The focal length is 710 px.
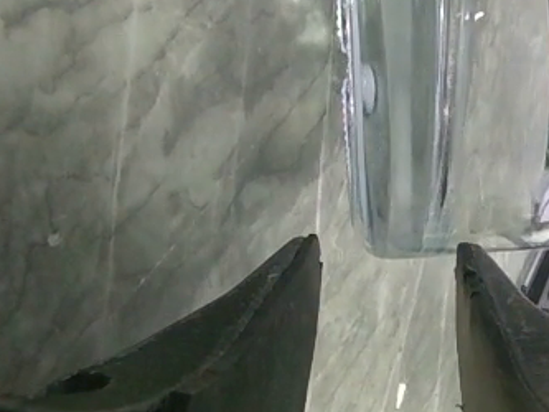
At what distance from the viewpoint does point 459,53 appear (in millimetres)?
112

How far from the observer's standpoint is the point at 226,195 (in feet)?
0.530

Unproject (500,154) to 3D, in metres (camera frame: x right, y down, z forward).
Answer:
(0.039, -0.009, 0.118)

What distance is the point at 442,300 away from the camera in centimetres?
30.6

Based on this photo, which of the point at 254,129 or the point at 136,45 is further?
the point at 254,129

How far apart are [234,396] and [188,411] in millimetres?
16

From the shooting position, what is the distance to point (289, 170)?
0.183m

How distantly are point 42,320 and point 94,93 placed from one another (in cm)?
3.8

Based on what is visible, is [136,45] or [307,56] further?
[307,56]

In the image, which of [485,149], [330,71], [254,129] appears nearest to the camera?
[485,149]

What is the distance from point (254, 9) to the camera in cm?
16.2

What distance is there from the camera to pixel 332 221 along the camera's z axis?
0.679ft

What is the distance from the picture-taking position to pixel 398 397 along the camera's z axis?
272 mm

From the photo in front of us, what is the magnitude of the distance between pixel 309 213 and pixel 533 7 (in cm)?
9.9

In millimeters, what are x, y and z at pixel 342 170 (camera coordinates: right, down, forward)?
(20, -10, 209)

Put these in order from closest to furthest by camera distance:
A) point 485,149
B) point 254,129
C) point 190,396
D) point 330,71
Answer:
1. point 190,396
2. point 485,149
3. point 254,129
4. point 330,71

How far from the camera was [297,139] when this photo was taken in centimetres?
18.5

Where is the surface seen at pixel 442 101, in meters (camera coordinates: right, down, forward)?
(0.028, -0.017, 0.116)

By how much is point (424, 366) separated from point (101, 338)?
0.623 ft

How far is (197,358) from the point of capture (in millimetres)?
87

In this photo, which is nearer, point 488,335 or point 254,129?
point 488,335

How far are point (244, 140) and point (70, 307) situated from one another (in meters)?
0.056

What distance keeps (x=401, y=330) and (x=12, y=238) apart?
178 millimetres
